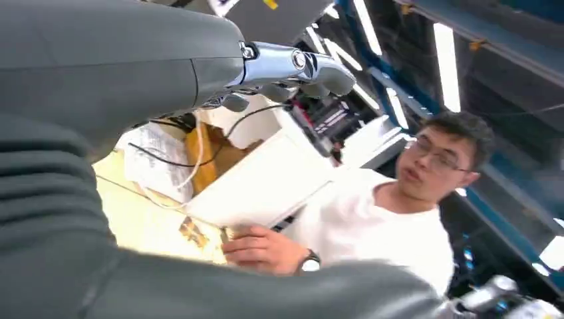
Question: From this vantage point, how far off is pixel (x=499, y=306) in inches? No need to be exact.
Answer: 61 inches

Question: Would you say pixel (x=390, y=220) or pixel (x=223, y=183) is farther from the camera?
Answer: pixel (x=390, y=220)

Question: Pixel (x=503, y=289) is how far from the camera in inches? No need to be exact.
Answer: 61 inches

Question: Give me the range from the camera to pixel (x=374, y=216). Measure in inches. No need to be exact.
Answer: 30 inches

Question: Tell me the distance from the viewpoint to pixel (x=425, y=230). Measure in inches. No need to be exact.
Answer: 28 inches

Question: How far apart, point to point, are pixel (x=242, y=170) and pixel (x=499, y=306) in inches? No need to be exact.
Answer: 70 inches

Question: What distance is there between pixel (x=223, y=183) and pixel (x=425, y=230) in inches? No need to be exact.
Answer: 20 inches

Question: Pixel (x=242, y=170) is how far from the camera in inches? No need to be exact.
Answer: 20 inches

